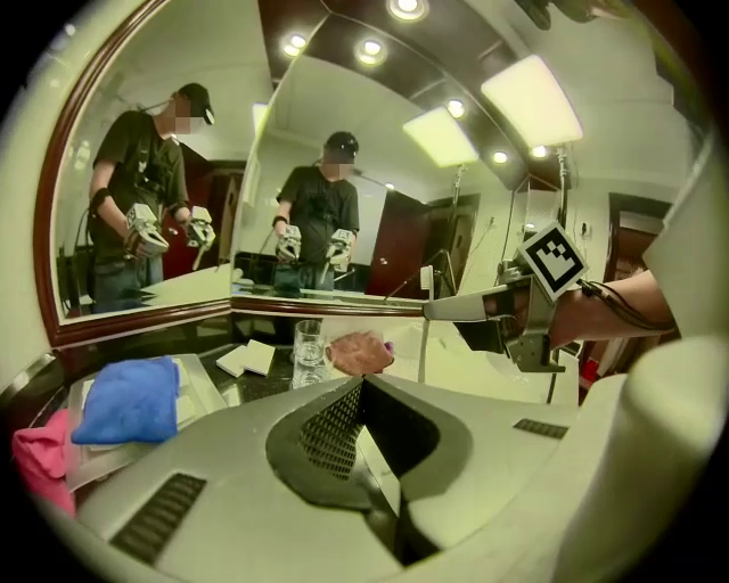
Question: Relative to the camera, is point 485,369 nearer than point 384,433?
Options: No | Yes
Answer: No

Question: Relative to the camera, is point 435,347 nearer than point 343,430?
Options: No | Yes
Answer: No

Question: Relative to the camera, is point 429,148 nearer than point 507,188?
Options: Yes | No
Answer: Yes

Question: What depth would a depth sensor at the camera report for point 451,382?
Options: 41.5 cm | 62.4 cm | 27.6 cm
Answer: 41.5 cm

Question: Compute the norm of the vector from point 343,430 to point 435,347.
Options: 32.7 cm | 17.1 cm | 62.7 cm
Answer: 62.7 cm

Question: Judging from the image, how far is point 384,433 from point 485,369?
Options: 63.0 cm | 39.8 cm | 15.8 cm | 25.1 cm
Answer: 63.0 cm

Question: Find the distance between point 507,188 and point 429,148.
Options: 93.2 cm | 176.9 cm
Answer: 93.2 cm

